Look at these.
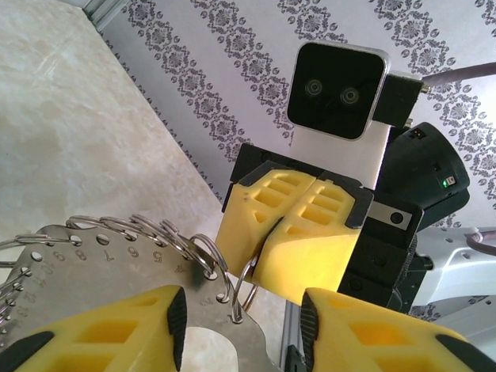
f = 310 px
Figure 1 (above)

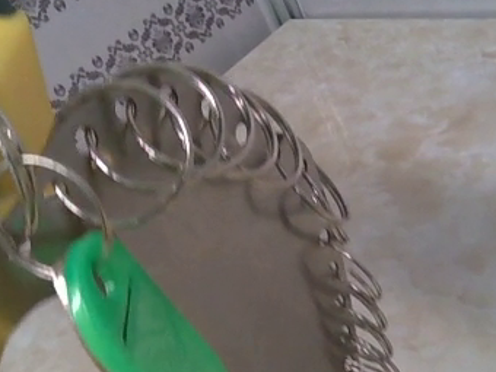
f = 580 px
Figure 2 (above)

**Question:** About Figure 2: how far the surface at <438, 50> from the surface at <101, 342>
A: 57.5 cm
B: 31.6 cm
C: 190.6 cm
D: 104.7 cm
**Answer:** A

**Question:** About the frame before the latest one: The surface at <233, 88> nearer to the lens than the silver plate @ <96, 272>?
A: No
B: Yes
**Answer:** A

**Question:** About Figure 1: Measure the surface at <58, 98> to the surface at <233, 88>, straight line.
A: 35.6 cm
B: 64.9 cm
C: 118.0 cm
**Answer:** A

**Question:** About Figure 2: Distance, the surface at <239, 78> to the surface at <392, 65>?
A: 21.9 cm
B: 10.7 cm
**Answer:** A

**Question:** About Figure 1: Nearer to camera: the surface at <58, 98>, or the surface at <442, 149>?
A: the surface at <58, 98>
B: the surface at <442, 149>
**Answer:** B

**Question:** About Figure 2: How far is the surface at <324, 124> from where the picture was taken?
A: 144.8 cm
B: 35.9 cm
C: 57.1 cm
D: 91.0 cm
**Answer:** C

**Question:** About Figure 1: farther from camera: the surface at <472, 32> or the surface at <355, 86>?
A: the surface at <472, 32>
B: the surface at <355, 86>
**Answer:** A

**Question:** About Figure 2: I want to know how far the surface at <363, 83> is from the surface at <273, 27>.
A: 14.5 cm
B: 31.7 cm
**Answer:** B

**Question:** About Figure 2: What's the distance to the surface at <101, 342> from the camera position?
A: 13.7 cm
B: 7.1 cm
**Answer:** B

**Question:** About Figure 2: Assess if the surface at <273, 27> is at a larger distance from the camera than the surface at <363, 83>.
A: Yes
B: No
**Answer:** A

